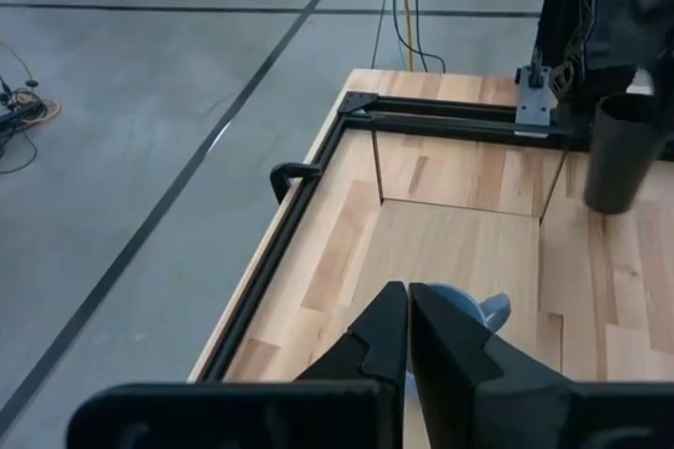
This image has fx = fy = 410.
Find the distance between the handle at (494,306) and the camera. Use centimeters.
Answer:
About 33.7 centimeters.
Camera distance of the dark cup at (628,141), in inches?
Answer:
About 17.2 inches.
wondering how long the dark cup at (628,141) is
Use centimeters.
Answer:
About 14.5 centimeters.
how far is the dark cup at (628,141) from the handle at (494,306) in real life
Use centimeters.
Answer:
About 26.0 centimeters.
